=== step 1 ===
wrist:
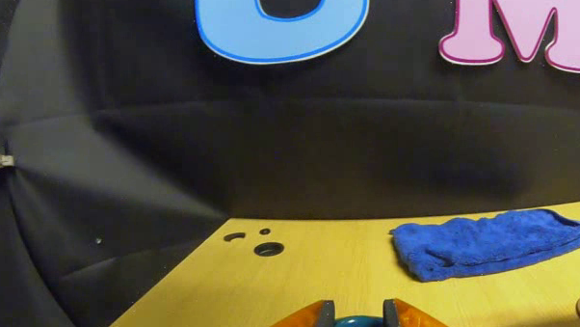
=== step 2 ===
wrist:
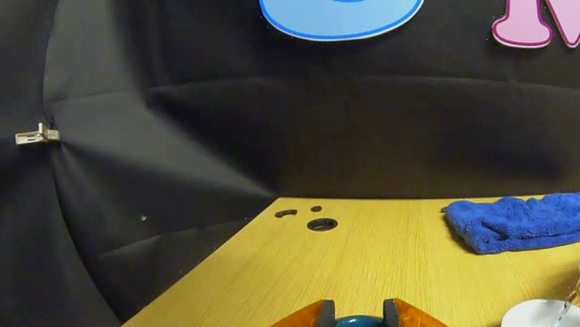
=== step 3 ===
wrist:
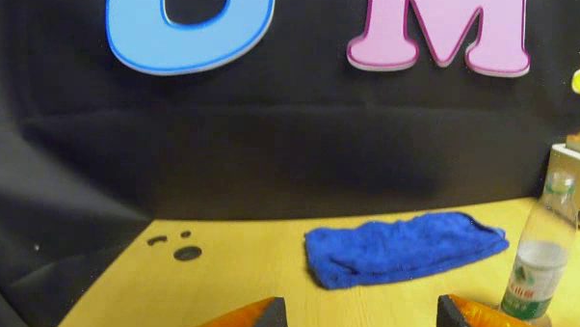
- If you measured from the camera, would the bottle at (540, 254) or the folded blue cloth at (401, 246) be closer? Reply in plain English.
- The bottle, it seems.
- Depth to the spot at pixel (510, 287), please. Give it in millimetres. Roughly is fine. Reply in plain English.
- 234 mm.
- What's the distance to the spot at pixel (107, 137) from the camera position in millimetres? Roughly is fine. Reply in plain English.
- 495 mm or so.
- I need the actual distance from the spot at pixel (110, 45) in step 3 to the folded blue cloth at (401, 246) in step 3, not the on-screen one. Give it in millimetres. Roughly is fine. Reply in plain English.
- Close to 602 mm.
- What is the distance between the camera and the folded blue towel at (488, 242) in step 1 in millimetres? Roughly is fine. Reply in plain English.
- About 381 mm from the camera.
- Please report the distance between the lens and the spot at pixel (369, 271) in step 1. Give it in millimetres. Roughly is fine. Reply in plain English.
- I'd say 419 mm.
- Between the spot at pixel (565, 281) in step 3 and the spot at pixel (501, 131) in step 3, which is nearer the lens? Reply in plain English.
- Closer: the spot at pixel (565, 281) in step 3
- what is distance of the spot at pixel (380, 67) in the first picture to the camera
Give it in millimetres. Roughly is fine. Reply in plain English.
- It's 434 mm away.
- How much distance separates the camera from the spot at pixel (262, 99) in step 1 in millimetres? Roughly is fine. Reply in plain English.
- I'd say 493 mm.
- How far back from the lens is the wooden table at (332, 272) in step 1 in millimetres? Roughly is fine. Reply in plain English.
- Maybe 431 mm.
